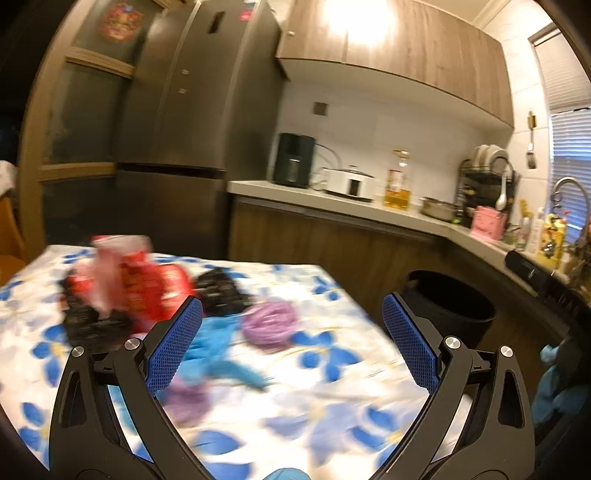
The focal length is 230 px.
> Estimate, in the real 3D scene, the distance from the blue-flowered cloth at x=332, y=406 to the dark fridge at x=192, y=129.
Approx. 38.2 in
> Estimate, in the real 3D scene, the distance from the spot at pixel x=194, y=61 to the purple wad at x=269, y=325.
Approx. 41.9 in
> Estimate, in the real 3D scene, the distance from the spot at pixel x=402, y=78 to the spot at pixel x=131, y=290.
Approx. 53.8 in
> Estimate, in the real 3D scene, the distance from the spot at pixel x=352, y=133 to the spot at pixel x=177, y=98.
Approx. 41.2 in
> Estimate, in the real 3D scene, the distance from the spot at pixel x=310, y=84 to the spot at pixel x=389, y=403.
Approx. 64.1 in
